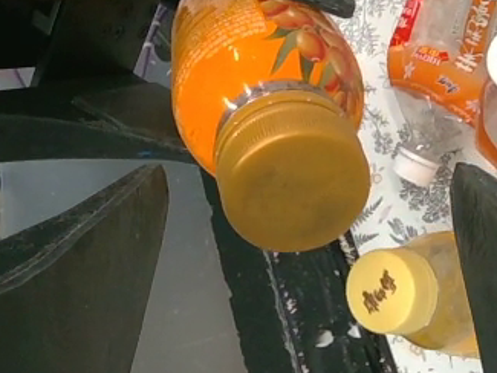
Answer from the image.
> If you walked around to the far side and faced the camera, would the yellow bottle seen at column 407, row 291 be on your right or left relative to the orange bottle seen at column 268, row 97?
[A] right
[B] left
B
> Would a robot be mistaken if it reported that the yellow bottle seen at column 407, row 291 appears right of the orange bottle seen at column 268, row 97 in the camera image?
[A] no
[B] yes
A
